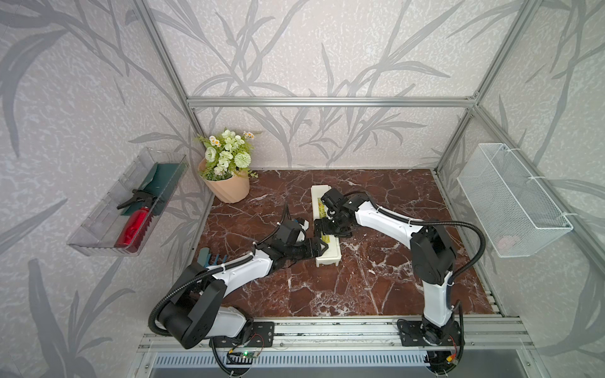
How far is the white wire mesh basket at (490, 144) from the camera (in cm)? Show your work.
Edges: (477, 144), (503, 143)
Real span: about 9.3 cm
Apparent span = sqrt((503 - 477)^2 + (144 - 143)^2) = 26 px
Focal length: about 230 px
Distance from the camera = focal length * real span / apparent span = 230 * 9.3 / 26 = 82.3 cm
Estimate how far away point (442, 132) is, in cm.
111.0
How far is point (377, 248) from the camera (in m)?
0.946
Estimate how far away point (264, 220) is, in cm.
104.4
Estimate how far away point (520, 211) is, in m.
0.632
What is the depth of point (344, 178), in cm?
119.7
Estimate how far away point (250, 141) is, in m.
1.137
